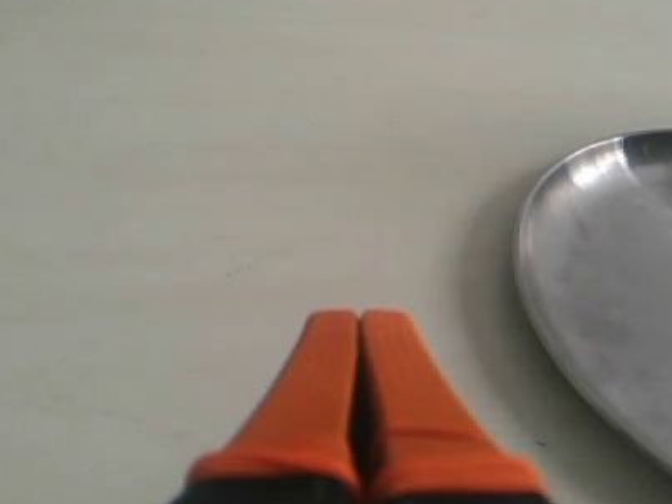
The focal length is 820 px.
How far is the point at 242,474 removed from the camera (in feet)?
0.255

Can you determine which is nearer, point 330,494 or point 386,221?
point 330,494

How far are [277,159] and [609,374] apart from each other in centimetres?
19.6

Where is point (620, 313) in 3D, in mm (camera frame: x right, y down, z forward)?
(121, 26, 353)

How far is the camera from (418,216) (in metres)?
0.403

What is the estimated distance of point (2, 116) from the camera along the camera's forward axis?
1.458ft

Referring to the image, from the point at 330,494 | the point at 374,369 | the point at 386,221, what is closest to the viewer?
the point at 330,494

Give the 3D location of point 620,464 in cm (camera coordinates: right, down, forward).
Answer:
(10.2, 7.5, 30.6)

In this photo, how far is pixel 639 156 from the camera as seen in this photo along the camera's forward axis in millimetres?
432

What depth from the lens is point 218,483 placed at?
0.077 meters

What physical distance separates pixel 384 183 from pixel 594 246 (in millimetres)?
107

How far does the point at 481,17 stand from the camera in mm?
573

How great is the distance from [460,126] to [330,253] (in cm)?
13.5

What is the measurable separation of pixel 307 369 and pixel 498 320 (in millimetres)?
266

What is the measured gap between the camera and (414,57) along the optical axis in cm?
52.3

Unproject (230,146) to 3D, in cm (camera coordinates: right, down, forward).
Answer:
(-5.6, -5.6, 43.7)

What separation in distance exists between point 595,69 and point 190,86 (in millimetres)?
261

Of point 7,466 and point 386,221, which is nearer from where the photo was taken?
point 7,466

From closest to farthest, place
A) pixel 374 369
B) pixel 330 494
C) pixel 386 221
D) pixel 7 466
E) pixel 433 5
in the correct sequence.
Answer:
1. pixel 330 494
2. pixel 374 369
3. pixel 7 466
4. pixel 386 221
5. pixel 433 5

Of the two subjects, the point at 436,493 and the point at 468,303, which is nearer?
the point at 436,493

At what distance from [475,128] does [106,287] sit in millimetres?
226

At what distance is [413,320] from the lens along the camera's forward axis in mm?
350

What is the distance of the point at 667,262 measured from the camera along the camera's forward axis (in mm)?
379
